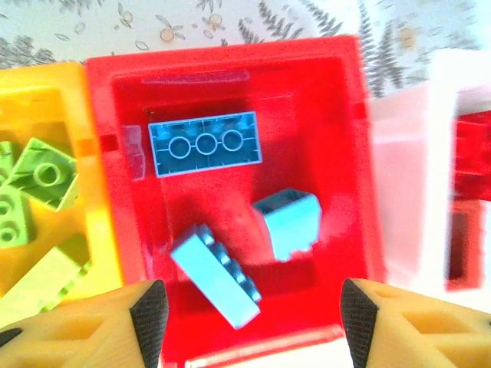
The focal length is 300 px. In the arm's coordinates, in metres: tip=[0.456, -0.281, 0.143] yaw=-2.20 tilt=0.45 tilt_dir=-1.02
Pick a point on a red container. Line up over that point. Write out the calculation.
Red container: pixel (231, 57)
Spot straight below the gripper: (222, 228)
Error right in the picture ≈ -0.001 m
Error up in the picture ≈ 0.087 m
Picture right, in the arm's axes = (cos(yaw), sin(yaw)) = (cos(-2.20), sin(-2.20)) = (-0.589, -0.808)
Picture up, in the arm's axes = (-sin(yaw), cos(yaw)) = (0.808, -0.589)
Move = error right × picture right + error up × picture up = -0.001 × (-0.589, -0.808) + 0.087 × (0.808, -0.589) = (0.071, -0.050) m
Goal = tip + move = (0.456, -0.281) + (0.071, -0.050) = (0.527, -0.331) m
Distance to move = √(0.071² + (-0.050)²) = 0.087 m
Lined up to begin with (within 0.02 m)? 0.087 ≥ 0.02, so no
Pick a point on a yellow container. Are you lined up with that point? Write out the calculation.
Yellow container: pixel (31, 77)
Spot straight below the gripper: (222, 228)
Error right in the picture ≈ -0.081 m
Error up in the picture ≈ 0.077 m
Picture right, in the arm's axes = (cos(yaw), sin(yaw)) = (cos(-2.20), sin(-2.20)) = (-0.589, -0.808)
Picture up, in the arm's axes = (-sin(yaw), cos(yaw)) = (0.808, -0.589)
Move = error right × picture right + error up × picture up = -0.081 × (-0.589, -0.808) + 0.077 × (0.808, -0.589) = (0.110, 0.020) m
Goal = tip + move = (0.456, -0.281) + (0.110, 0.020) = (0.566, -0.261) m
Distance to move = √(0.110² + 0.020²) = 0.112 m
Lined up (within 0.02 m)? 0.112 ≥ 0.02, so no
